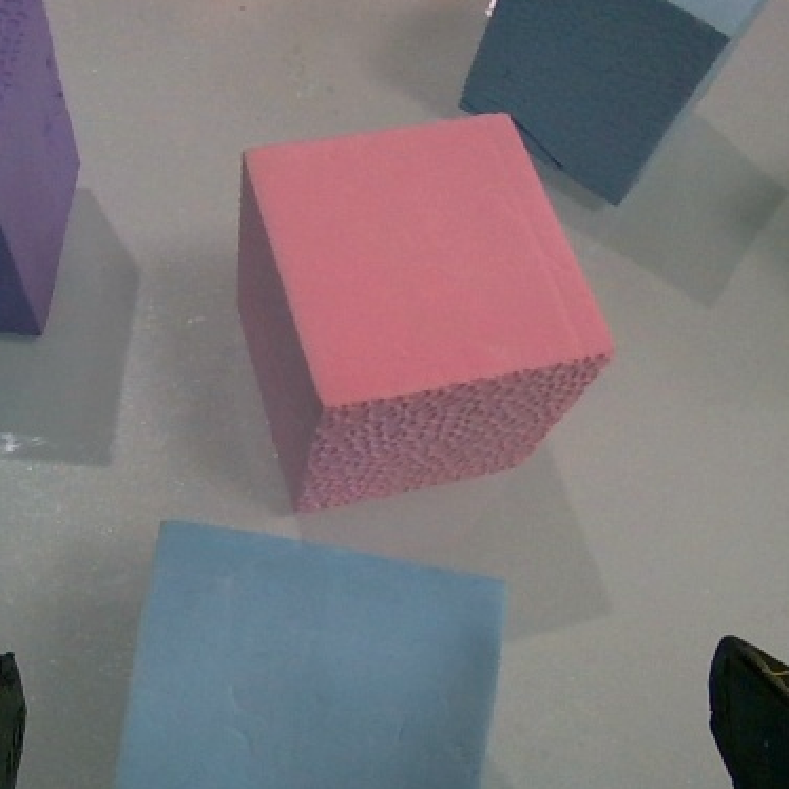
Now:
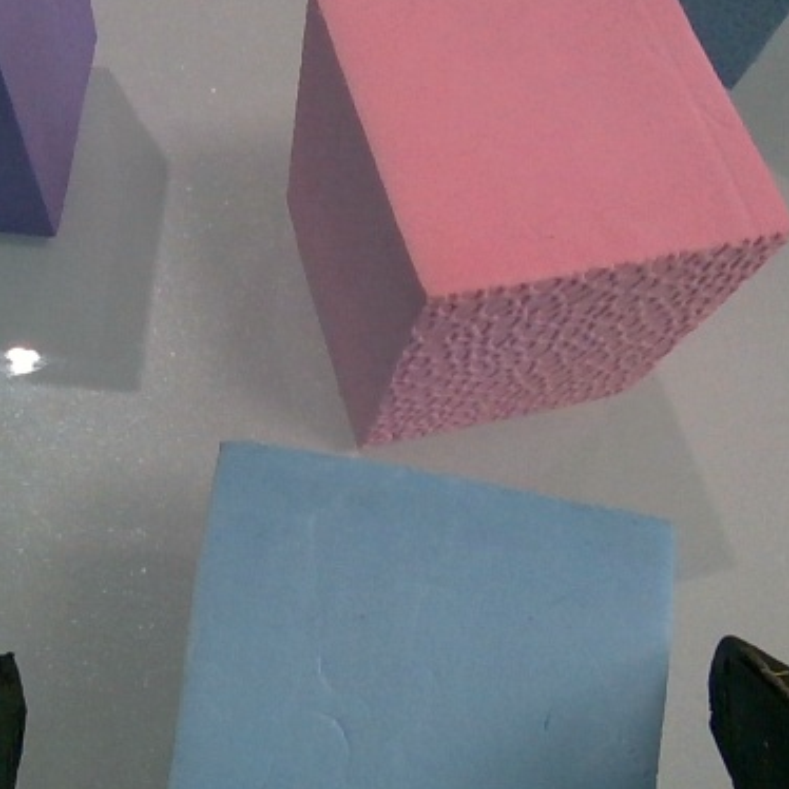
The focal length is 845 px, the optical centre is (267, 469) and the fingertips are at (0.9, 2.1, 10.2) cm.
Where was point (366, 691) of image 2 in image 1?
[265, 710]
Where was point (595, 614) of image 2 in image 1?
[441, 653]
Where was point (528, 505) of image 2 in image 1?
[391, 570]
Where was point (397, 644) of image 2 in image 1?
[290, 675]
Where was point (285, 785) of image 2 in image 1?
[202, 780]
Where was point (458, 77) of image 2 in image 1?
[356, 230]
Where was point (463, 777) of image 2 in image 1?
[335, 774]
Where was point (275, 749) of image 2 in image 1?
[195, 754]
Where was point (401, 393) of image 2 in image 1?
[319, 473]
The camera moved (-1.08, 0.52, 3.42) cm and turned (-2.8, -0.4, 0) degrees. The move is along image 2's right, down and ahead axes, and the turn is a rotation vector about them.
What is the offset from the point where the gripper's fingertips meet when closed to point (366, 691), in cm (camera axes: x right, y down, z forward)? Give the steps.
In image 1: (265, 710)
Lens distortion: small
With the camera's turn undone = (265, 710) rotated by (2.8, 0.4, 0) degrees = (271, 666)
Disparity in x = 271 - 366 = -95 px
Pixels from centre = 271 - 267 = 4 px
Depth = (focal length * move right - pixels from centre * move ahead) / disparity = (845 * (-1.08) - 4 * 3.42) / (-95) = (-912.6 - 13.68) / (-95) = -926.28 / (-95) = 9.8 cm
Right of the camera = (x - centre x) * depth / focal length = (366 - 267) * 9.8 / 845 = 1.1 cm
Down from the camera = (y - centre y) * depth / focal length = (691 - 469) * 9.8 / 845 = 2.6 cm
From the fingertips = (right, down, depth) - fingertips = (1.1, 2.6, 9.8) - (0.9, 2.1, 10.2) = (0.2, 0.5, -0.4) cm
Between the fingers? yes
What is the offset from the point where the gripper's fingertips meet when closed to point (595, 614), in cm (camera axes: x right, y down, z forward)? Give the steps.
In image 1: (441, 653)
Lens distortion: small
With the camera's turn undone = (441, 653) rotated by (2.8, 0.4, 0) degrees = (445, 610)
Disparity in x = 445 - 595 = -150 px
Pixels from centre = 445 - 267 = 178 px
Depth = (focal length * move right - pixels from centre * move ahead) / disparity = (845 * (-1.08) - 178 * 3.42) / (-150) = (-912.6 - 608.76) / (-150) = -1521.36 / (-150) = 10.1 cm
Right of the camera = (x - centre x) * depth / focal length = (595 - 267) * 10.1 / 845 = 3.9 cm
Down from the camera = (y - centre y) * depth / focal length = (614 - 469) * 10.1 / 845 = 1.7 cm
From the fingertips = (right, down, depth) - fingertips = (3.9, 1.7, 10.1) - (0.9, 2.1, 10.2) = (3.0, -0.4, -0.1) cm
Between the fingers? maybe
